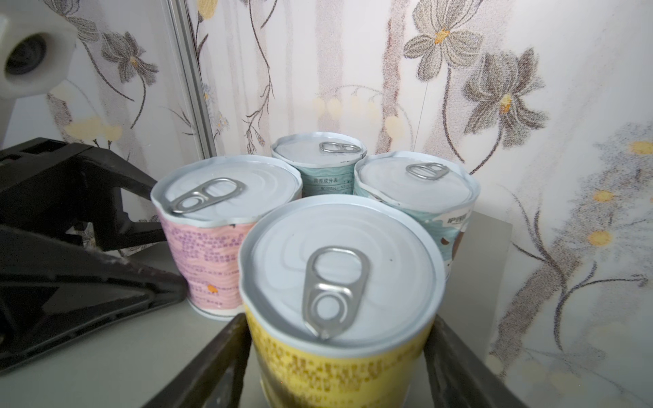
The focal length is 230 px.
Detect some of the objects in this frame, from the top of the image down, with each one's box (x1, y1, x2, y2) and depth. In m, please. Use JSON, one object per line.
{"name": "teal tin can", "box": [271, 132, 367, 197], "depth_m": 0.160}
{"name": "teal tin can", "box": [354, 151, 480, 278], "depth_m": 0.133}
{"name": "pink tin can", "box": [151, 155, 302, 320], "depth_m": 0.108}

